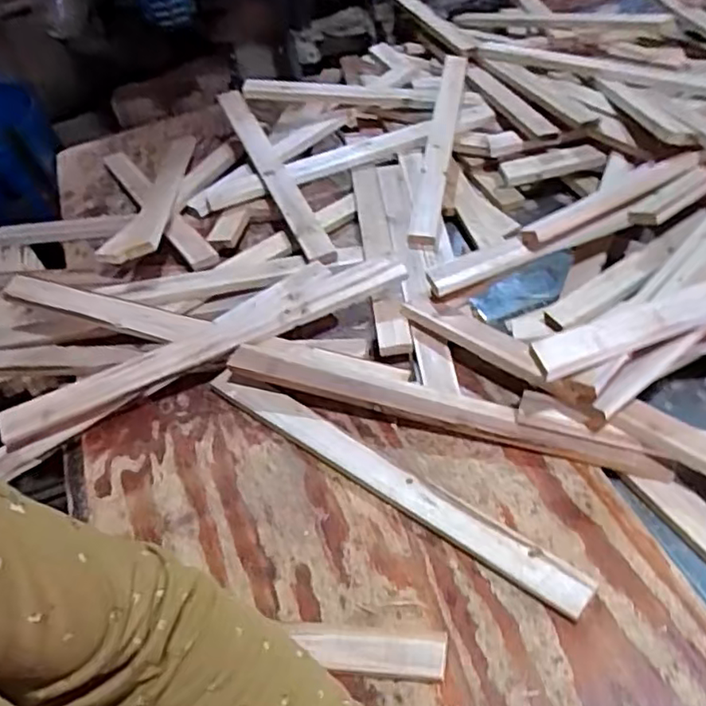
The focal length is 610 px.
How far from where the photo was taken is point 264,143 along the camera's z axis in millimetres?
1107

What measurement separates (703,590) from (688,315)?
0.856 ft

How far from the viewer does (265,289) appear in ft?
2.790

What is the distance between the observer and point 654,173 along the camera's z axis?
2.532 ft

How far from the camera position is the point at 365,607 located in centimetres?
53.6

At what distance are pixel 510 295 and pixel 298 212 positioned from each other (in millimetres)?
331

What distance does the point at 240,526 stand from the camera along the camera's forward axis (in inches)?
24.68

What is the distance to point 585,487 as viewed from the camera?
0.579m

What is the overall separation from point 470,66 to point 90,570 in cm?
107.9

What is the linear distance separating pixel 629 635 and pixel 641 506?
138 mm

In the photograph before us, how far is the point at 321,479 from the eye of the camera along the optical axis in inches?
25.73

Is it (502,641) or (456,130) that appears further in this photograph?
(456,130)

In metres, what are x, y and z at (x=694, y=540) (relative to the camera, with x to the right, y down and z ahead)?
(0.323, 0.177, 0.523)

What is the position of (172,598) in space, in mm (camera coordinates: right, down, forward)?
(-99, 138, 343)

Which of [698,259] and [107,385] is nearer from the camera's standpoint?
[698,259]

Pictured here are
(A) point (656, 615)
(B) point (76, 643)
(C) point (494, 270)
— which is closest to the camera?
(B) point (76, 643)

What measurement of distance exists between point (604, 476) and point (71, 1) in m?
1.809

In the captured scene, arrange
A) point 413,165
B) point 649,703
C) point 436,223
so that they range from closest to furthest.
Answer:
1. point 649,703
2. point 436,223
3. point 413,165

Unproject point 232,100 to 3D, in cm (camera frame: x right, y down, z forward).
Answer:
(-19.2, -41.6, 115.1)

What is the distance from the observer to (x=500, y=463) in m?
0.623

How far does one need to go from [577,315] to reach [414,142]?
491 millimetres

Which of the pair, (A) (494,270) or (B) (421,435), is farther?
(A) (494,270)

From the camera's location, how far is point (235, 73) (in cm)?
164.7
